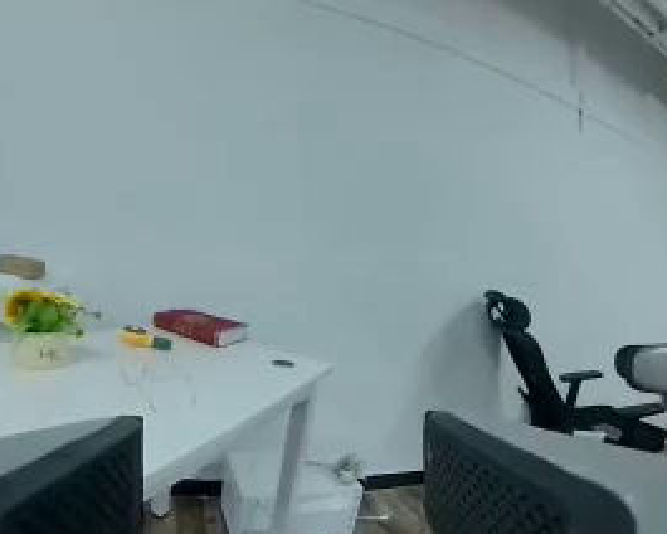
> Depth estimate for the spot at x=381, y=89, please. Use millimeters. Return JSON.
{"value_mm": 1645}
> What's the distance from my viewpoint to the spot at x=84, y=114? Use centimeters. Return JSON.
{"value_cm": 121.6}
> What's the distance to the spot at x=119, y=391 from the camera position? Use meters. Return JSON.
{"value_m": 0.694}
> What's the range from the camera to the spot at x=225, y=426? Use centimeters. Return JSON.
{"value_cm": 66.5}
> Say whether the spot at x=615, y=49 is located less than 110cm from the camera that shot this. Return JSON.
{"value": false}
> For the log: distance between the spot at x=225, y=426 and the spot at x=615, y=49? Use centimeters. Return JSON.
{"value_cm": 351.2}
